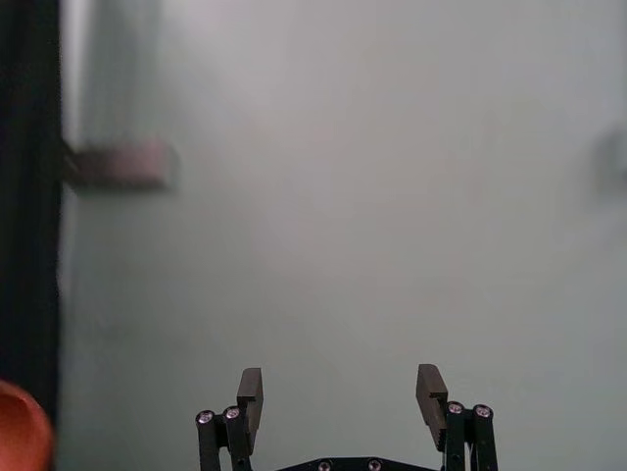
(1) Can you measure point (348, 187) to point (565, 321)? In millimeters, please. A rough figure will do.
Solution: They're about 407 mm apart.
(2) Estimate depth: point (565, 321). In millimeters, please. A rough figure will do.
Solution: 588 mm or so.
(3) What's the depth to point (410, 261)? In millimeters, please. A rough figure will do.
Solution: Its depth is about 657 mm.
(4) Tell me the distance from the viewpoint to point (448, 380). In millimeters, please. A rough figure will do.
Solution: Its depth is about 626 mm.
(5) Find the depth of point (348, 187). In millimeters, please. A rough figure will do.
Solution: Point (348, 187) sits about 698 mm away.
